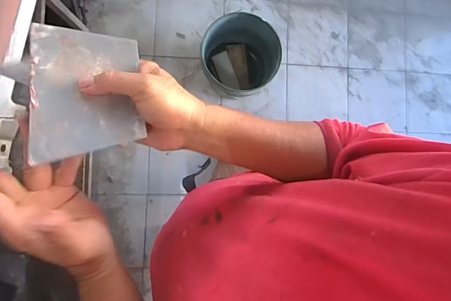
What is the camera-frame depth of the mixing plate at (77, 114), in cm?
32.9
